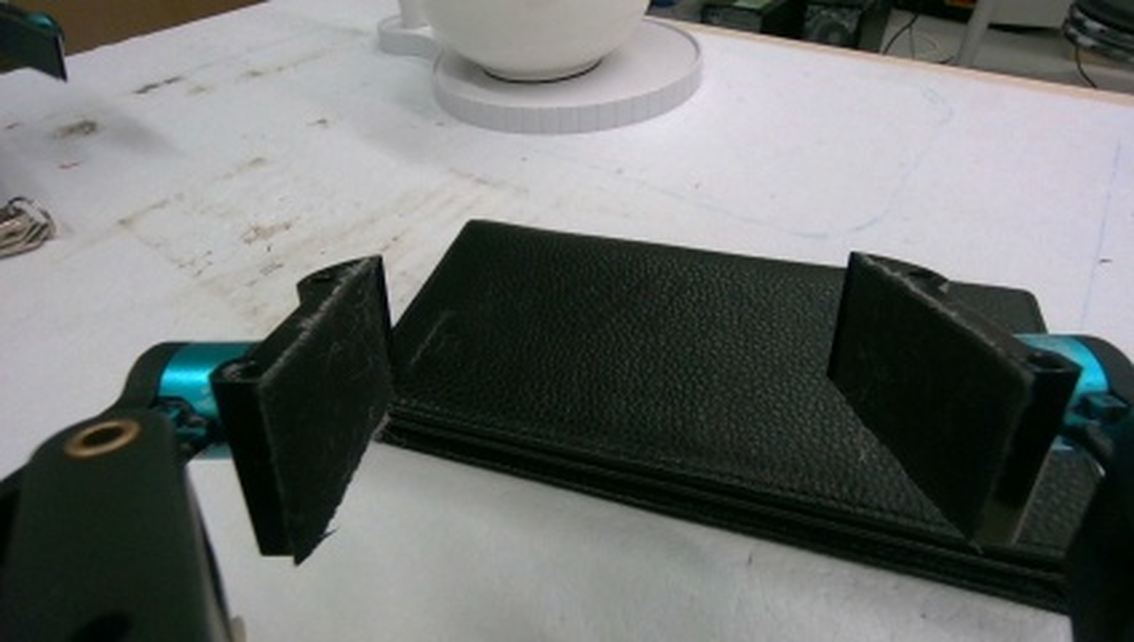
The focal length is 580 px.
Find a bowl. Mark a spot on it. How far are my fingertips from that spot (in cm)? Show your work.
Where the fingertips would meet: at (612, 354), depth: about 11.2 cm
Bowl: at (536, 41), depth: about 29.8 cm
Forward = object depth - fingertip depth = 29.8 - 11.2 = 18.6 cm
Right of the fingertips: about -2.4 cm
Down from the fingertips: about -15.0 cm
Straight-line distance = sqrt(forward^2 + right^2 + down^2) = sqrt(18.6^2 + (-2.4)^2 + (-15.0)^2) = 24.0 cm
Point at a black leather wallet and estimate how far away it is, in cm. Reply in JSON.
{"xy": [611, 362], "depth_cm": 16.4}
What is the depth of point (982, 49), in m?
2.03
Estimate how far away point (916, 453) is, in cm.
8.7
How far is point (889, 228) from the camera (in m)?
0.23
